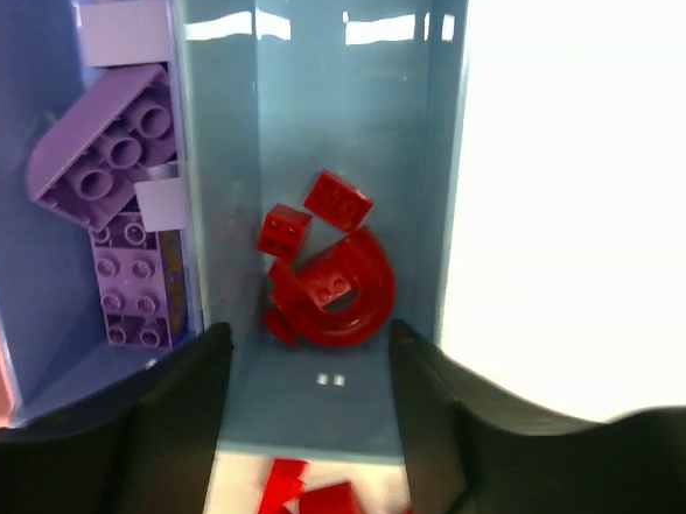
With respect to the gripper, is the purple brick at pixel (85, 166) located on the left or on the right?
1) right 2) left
2)
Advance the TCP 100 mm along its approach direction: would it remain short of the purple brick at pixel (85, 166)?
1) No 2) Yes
1)
